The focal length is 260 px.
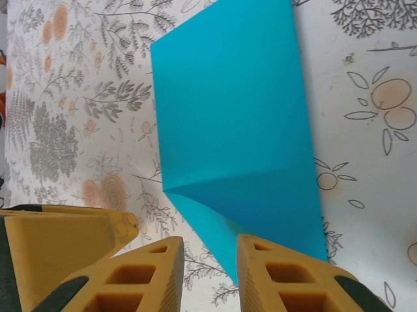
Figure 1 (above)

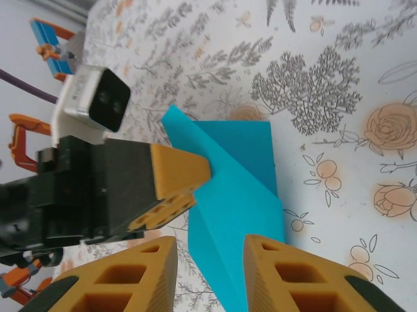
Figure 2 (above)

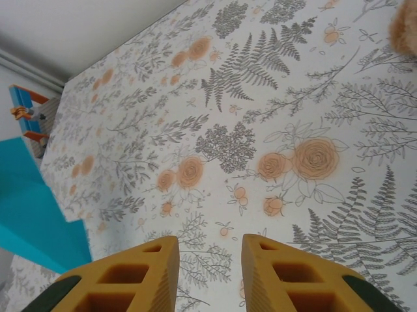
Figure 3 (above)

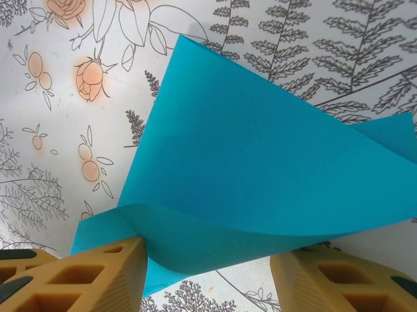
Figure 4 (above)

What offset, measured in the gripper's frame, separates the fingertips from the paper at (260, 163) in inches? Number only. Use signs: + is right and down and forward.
+0.6, -1.3, +0.1
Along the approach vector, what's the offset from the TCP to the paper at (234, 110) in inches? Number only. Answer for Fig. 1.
2.7
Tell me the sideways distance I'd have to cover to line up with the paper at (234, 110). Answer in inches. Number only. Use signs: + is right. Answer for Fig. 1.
+0.5
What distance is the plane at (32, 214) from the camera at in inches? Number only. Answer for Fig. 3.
10.6
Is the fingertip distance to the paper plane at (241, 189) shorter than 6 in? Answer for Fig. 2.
yep
